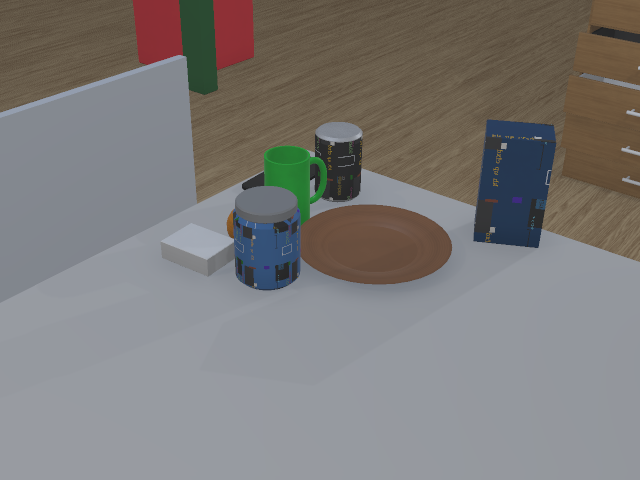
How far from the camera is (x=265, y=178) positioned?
3.921 feet

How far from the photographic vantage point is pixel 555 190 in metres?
2.816

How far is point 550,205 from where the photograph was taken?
2721 millimetres

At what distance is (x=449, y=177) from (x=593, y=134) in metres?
0.501

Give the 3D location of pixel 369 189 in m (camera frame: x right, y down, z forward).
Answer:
(0.081, -0.083, 1.346)

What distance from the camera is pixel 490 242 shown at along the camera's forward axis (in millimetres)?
1200

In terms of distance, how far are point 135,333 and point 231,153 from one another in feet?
6.867

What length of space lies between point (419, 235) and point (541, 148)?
0.700ft

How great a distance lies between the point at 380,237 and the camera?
3.949ft

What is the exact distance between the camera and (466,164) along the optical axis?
9.807 feet

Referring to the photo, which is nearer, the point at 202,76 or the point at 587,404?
the point at 587,404

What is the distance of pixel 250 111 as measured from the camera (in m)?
3.412

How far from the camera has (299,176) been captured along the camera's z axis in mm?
1176

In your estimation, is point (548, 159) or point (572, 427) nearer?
point (572, 427)

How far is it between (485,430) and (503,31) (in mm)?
3930

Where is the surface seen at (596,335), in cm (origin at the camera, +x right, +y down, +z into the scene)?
(34.0, 11.8, 101.1)

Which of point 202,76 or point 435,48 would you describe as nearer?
point 202,76
